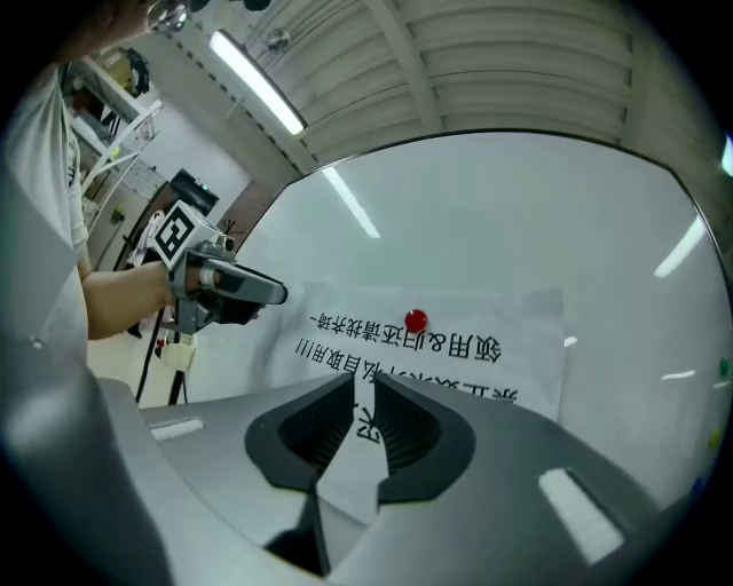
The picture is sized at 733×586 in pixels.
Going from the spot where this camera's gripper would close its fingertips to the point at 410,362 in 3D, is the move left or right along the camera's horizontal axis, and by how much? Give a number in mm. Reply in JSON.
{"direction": "right", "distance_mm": 43}

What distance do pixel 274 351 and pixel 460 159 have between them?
40.5cm

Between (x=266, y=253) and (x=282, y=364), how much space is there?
0.995ft

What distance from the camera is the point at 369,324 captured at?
0.547 ft

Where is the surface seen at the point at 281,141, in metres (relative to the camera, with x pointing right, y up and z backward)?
(-1.002, 1.762, -1.546)

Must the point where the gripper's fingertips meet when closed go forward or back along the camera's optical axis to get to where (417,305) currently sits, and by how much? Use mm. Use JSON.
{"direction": "forward", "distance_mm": 46}

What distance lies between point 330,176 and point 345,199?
187 mm

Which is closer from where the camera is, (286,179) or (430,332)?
(430,332)

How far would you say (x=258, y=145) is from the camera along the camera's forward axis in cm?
164.0

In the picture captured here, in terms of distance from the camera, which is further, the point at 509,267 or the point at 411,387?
the point at 509,267

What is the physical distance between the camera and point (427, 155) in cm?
26.5

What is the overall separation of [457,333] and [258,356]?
0.265m

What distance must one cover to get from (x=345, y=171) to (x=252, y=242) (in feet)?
1.222

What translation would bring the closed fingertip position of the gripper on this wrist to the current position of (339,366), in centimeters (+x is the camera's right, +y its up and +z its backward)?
(-1.9, -2.1, -5.3)

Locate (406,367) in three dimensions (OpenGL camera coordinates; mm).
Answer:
(32, -63, -132)

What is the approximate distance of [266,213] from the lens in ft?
1.942

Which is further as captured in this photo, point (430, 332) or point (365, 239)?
point (365, 239)

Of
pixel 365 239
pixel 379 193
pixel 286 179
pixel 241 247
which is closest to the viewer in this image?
pixel 365 239

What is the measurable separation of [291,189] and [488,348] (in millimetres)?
730

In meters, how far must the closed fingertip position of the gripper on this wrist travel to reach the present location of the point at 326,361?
0.074

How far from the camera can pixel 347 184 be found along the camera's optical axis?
0.348 metres

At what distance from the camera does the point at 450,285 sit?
5.76 inches

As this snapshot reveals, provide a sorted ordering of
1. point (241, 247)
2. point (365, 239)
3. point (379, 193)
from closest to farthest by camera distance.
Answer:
point (365, 239), point (379, 193), point (241, 247)

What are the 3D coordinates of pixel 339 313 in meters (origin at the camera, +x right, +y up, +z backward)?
(-0.030, -0.025, -0.191)

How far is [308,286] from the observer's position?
23.8cm

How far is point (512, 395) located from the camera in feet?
0.284

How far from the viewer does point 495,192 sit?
164mm
